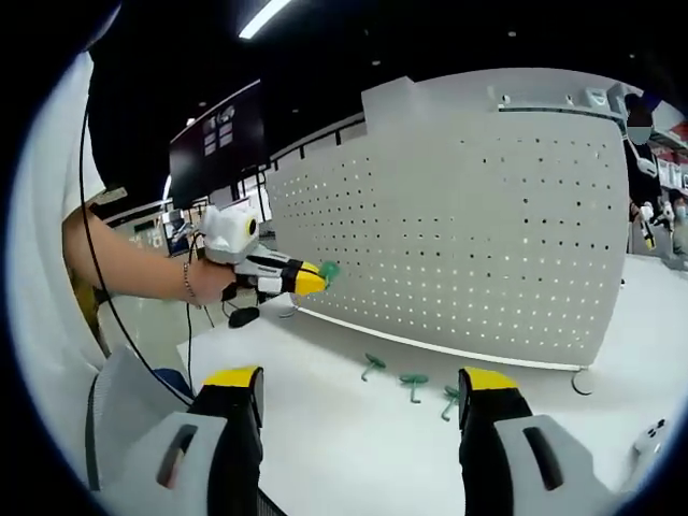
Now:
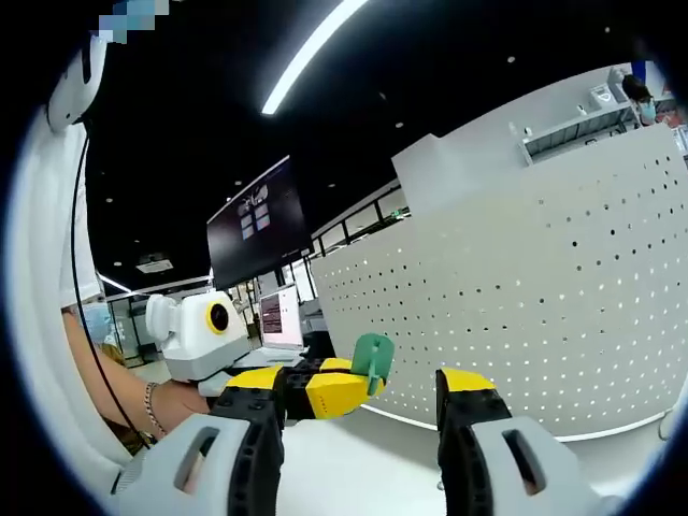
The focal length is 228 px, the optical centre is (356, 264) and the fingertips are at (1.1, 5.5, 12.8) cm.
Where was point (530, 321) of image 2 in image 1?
[460, 253]
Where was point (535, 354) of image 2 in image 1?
[463, 282]
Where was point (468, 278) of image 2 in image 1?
[410, 208]
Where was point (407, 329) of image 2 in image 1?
[355, 246]
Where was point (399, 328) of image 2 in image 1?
[348, 245]
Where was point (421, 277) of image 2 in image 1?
[371, 201]
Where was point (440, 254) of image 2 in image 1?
[388, 179]
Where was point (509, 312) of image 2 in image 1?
[443, 242]
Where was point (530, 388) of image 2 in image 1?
[457, 313]
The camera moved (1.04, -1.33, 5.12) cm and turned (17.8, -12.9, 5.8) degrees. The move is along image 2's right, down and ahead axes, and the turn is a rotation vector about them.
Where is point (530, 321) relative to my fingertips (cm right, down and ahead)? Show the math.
Match in image 1: (460, 253)
Lens distortion: too large to triangulate
Depth ≈ 20.0 cm
Right of the camera ≈ 20.0 cm
Down from the camera ≈ 6.7 cm
Offset = (right, down, depth) − fingertips = (20.0, 6.7, 20.0) − (1.1, 5.5, 12.8) = (18.9, 1.2, 7.2) cm
Between the fingers? no
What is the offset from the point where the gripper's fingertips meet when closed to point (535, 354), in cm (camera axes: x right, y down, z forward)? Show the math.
Match in image 1: (463, 282)
Lens distortion: too large to triangulate
Depth ≈ 19.4 cm
Right of the camera ≈ 21.4 cm
Down from the camera ≈ 10.8 cm
Offset = (right, down, depth) − fingertips = (21.4, 10.8, 19.4) − (1.1, 5.5, 12.8) = (20.3, 5.3, 6.6) cm
Between the fingers? no
